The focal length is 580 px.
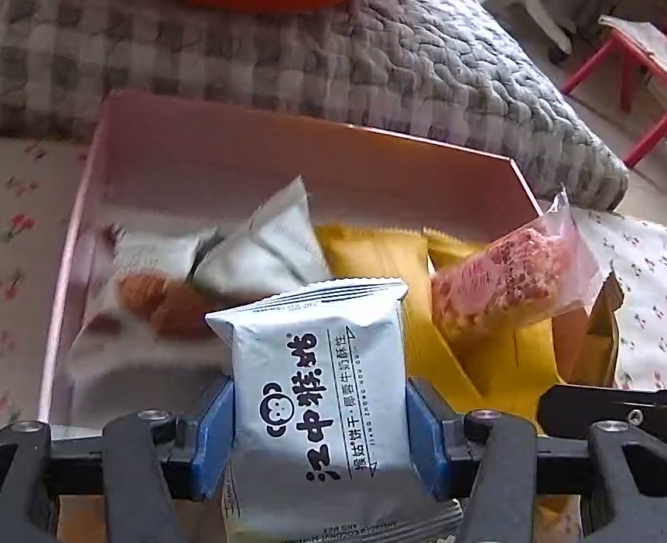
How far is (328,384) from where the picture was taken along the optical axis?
13.6 centimetres

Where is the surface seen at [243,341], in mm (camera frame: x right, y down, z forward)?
(-22, 17, 139)

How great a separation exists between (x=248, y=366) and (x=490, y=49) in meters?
0.370

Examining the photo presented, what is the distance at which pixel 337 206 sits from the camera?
337 millimetres

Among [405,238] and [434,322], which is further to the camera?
[405,238]

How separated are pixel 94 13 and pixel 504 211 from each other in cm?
27.6

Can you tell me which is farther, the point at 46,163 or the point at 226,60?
the point at 226,60

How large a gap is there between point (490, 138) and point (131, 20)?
25.1 centimetres

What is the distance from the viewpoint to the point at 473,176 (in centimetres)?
35.4

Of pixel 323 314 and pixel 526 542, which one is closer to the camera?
pixel 526 542

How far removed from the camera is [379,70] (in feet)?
1.169

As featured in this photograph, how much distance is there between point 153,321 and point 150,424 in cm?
11.0

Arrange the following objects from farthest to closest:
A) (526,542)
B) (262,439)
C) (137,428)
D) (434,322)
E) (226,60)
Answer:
(226,60)
(434,322)
(262,439)
(137,428)
(526,542)

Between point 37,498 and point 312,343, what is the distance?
0.257ft

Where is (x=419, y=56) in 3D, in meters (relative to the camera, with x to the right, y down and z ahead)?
(0.059, -0.146, 0.372)

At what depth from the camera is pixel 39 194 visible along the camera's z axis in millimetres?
271

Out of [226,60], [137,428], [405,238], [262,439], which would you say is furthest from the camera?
[226,60]

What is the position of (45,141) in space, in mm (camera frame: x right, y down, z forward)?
(-165, -74, 296)

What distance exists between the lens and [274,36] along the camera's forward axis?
331 mm

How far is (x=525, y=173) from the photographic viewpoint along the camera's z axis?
414mm

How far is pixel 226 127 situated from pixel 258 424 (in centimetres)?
21.1

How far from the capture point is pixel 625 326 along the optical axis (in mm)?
361

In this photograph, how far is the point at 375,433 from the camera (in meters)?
0.134
